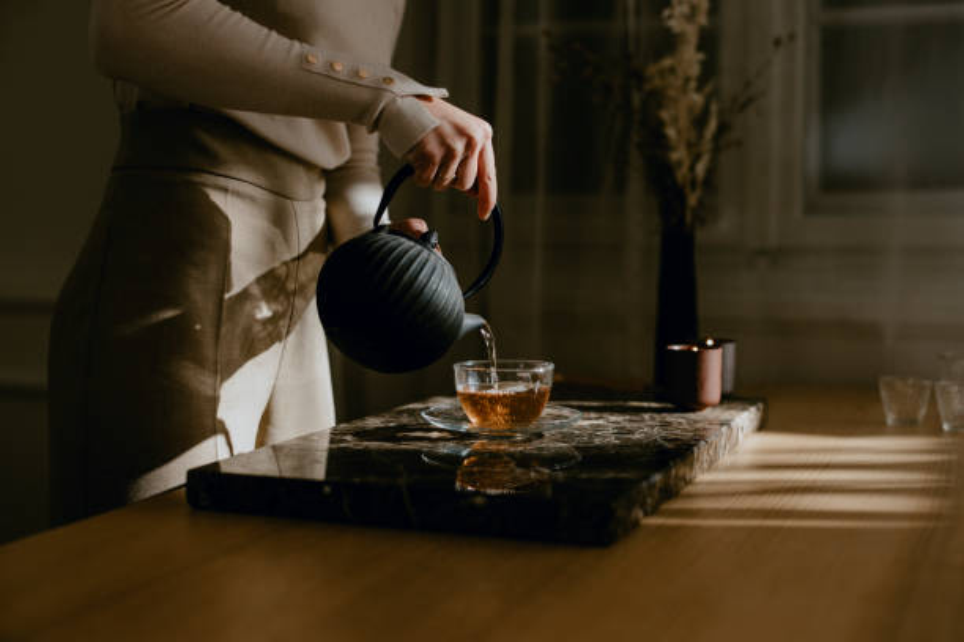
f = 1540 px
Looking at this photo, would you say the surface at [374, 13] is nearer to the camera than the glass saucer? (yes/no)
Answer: no
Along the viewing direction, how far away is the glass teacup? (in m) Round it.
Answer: 1.4 meters
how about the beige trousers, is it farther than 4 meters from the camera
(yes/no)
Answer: no
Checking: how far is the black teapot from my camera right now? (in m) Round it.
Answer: 1.2 meters
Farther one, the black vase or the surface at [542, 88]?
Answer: the surface at [542, 88]
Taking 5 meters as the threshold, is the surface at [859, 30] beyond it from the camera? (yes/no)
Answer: no
